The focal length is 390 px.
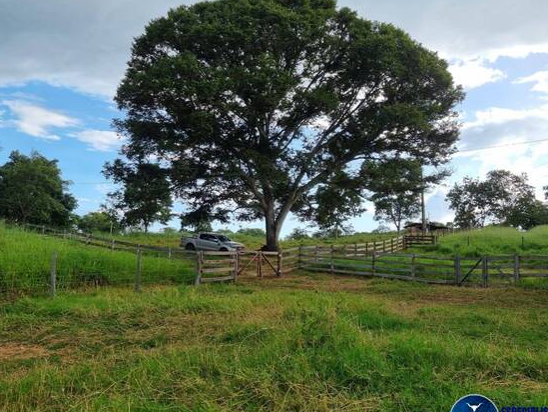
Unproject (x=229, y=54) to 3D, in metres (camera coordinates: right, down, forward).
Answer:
(-2.30, -7.84, 20.48)

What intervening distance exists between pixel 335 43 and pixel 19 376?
20758 millimetres

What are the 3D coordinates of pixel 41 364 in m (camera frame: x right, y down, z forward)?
(-3.07, 2.10, 5.29)

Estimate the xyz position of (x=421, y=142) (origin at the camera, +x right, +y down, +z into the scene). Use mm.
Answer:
(8978, -3847, 23329)

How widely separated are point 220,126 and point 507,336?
17.4 meters

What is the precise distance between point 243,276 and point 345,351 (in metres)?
12.8

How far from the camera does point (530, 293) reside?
11.5 meters

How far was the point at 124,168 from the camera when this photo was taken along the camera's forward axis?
22.1 meters

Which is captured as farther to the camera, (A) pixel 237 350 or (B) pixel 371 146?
(B) pixel 371 146

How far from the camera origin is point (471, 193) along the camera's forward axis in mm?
72444

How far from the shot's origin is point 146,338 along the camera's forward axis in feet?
20.7

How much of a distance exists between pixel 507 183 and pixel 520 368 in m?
77.5

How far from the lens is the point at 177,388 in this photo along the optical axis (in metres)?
3.91

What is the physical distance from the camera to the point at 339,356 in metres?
4.23

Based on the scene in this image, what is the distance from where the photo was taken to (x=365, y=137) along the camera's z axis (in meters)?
22.6

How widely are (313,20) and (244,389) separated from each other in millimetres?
20160

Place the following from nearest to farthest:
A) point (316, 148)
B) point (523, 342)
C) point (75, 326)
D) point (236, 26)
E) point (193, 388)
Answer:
point (193, 388), point (523, 342), point (75, 326), point (236, 26), point (316, 148)

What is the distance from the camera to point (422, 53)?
21.1 m

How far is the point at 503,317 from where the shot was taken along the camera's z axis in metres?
7.79

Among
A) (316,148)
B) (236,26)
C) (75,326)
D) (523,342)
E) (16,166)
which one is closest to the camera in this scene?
(523,342)

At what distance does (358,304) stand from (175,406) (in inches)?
232

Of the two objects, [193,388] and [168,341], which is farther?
[168,341]
